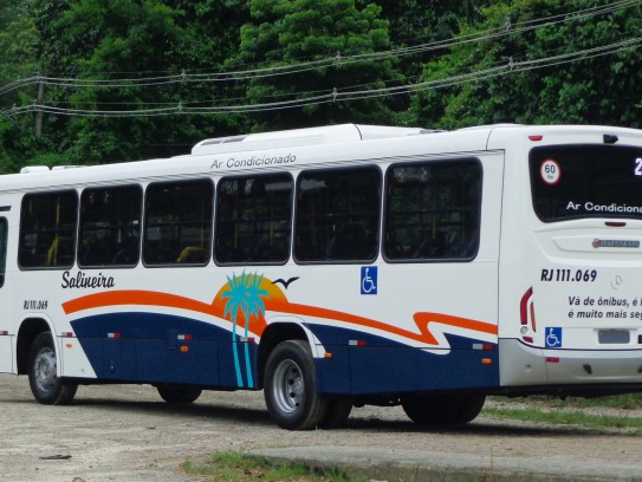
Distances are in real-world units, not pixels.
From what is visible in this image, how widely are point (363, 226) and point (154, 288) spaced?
3.70 metres

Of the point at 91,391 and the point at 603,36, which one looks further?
the point at 603,36

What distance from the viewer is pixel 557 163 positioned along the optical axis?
14.8 metres

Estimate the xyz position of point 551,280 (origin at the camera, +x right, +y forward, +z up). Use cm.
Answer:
(215, 1463, -37)

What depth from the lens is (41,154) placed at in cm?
5203

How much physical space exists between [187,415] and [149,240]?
2.21 metres

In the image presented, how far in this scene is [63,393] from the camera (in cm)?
2062

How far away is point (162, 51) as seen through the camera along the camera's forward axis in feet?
168

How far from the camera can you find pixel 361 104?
44.7m

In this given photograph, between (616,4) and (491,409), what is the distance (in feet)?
65.2

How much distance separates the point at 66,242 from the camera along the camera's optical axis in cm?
2050

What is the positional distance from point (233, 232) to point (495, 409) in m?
4.40

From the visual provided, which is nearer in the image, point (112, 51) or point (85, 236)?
point (85, 236)

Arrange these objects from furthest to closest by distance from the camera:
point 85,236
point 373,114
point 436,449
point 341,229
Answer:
point 373,114 → point 85,236 → point 341,229 → point 436,449

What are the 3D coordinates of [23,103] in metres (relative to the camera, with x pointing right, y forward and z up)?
(-10.67, 56.35, 4.93)

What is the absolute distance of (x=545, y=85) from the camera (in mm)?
39047

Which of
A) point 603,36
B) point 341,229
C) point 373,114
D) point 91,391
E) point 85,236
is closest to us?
point 341,229

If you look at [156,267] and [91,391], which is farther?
[91,391]

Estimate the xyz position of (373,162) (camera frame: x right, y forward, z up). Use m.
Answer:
(0.53, 16.06, 0.80)

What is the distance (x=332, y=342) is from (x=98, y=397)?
744cm

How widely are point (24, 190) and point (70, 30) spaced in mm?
31540

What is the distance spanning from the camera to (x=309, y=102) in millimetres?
44848

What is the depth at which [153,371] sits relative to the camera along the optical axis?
1877 centimetres
